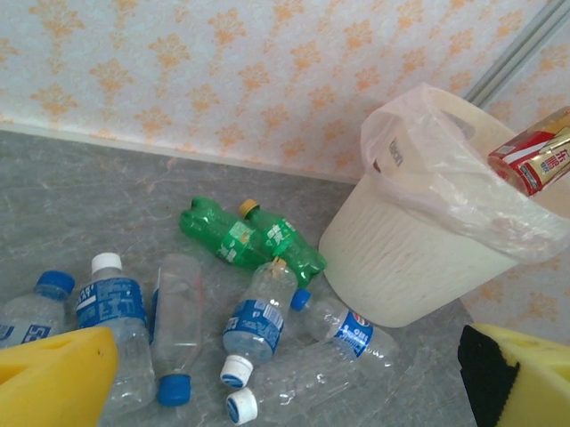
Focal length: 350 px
[INFO] closest between pixel (26,301) and pixel (381,376): pixel (26,301)
[INFO] the bin at pixel (402,267) range from camera: 470 millimetres
[INFO] depth of pixel (199,144): 664 millimetres
[INFO] pixel (96,396)-to-green bottles at pixel (249,236) depth gap: 396 millimetres
[INFO] line length the bin at pixel (402,267) to the green bottles at pixel (249,236): 210 millimetres
